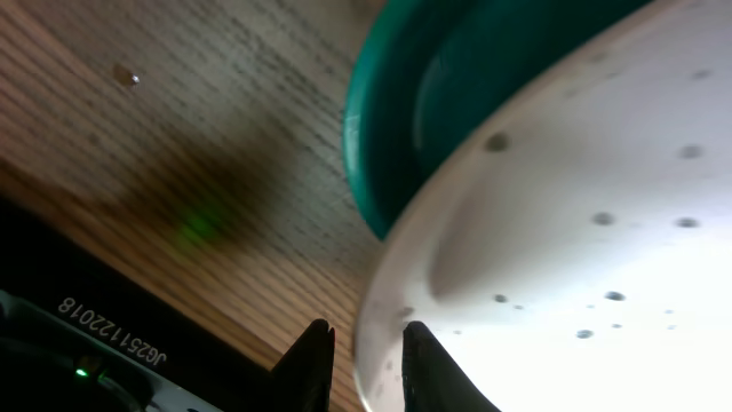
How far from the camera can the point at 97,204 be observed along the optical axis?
130mm

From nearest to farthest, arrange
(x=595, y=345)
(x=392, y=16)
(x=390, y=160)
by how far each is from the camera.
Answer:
(x=392, y=16)
(x=390, y=160)
(x=595, y=345)

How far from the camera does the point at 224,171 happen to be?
111 millimetres

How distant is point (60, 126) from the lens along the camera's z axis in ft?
0.364

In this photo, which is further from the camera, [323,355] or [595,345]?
[595,345]

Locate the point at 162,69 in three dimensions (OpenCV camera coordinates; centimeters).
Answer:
(-5.2, -3.5, 9.4)

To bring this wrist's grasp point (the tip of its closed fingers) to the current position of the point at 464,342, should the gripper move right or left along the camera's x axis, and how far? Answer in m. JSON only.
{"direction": "right", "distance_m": 0.029}

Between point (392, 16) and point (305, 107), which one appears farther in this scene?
point (305, 107)

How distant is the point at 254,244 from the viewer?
0.130m

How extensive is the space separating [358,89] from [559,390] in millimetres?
114

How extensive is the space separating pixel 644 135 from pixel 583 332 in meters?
0.058

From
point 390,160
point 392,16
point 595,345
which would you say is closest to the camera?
point 392,16

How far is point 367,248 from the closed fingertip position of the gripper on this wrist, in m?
0.034

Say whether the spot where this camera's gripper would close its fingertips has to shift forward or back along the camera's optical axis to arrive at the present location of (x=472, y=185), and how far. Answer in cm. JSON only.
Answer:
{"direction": "back", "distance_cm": 1.8}

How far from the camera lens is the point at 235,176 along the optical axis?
11.2cm

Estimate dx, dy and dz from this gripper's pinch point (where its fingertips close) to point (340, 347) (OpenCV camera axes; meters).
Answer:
(-0.011, 0.028, 0.068)

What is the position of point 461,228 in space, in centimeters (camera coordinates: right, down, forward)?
(2.1, 0.5, 8.4)

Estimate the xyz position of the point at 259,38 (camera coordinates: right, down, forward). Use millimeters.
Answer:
(-25, -39, 85)

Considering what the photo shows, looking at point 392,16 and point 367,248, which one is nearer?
point 392,16

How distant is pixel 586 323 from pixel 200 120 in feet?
0.386

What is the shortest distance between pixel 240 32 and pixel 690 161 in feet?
0.318

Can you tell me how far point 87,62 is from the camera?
96 millimetres

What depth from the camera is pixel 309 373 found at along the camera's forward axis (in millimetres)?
67

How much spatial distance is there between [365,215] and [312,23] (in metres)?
0.044

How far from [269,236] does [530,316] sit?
0.274 ft

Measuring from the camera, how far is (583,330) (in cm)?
10.0

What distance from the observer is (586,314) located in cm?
9.6
